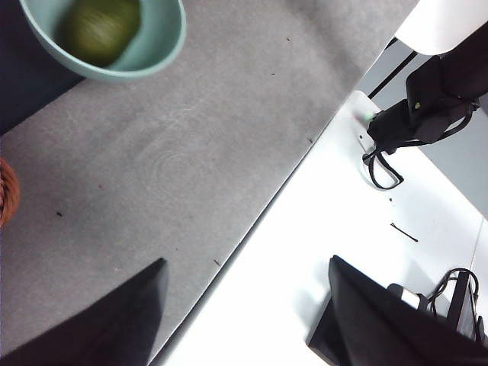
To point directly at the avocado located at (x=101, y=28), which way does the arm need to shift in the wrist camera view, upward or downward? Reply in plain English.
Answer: Head up to aim at the avocado located at (x=101, y=28).
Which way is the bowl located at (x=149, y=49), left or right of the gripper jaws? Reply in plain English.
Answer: left
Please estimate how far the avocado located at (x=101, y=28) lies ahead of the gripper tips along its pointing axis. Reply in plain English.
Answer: Estimated 24.2 cm.
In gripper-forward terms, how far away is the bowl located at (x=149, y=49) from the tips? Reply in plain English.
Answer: 27.8 cm from the fingertips.
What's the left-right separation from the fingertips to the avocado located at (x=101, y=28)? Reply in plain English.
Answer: Best guess: 13.7 cm left.
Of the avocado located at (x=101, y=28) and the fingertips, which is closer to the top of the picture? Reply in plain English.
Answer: The avocado located at (x=101, y=28) is nearer the top of the picture than the fingertips.
